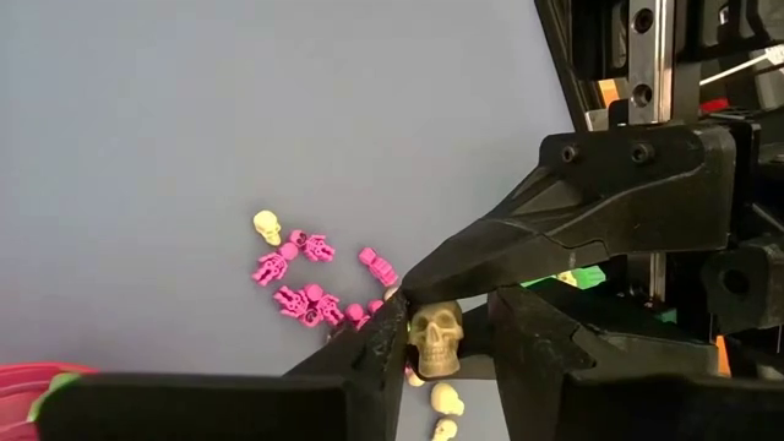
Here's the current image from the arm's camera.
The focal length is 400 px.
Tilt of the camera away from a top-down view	36 deg
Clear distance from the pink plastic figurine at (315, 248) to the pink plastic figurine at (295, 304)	0.025 m
